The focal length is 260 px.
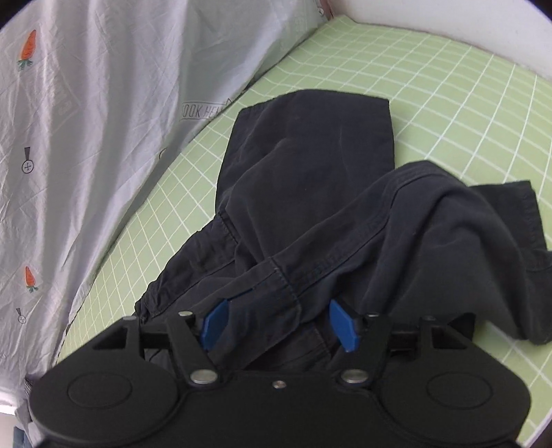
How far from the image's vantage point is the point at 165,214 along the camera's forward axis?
0.40 metres

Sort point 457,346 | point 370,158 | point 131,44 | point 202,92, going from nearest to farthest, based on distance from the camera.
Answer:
point 457,346
point 370,158
point 131,44
point 202,92

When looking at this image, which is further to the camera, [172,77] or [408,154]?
[172,77]

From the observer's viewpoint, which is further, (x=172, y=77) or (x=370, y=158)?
(x=172, y=77)

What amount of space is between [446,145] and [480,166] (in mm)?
46

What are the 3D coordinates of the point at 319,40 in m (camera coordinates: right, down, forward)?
(0.084, -0.441, 0.442)

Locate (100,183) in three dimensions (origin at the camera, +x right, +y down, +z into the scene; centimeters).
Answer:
(-36.6, -11.0, 41.5)

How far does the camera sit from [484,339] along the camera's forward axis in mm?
135

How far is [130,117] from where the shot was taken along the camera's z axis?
0.38 m

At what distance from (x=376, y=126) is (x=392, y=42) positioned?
311 millimetres

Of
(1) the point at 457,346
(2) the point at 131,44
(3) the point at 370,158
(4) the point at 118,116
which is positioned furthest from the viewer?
(4) the point at 118,116

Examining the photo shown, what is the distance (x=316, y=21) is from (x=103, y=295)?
2.432 feet

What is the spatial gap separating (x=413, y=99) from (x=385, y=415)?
1.194 ft

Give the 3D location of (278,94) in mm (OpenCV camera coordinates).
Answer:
(-6, -260, 411)

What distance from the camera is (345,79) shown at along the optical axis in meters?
0.35

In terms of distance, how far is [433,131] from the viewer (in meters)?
0.24

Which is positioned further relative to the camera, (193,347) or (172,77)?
(172,77)

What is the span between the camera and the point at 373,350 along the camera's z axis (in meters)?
0.07

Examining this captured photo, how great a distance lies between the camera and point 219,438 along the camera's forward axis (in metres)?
0.04

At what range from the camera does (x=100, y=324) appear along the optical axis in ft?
1.22

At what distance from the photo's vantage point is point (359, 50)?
1.254ft

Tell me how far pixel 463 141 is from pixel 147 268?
0.47 m

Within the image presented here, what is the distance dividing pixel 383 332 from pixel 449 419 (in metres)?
0.04
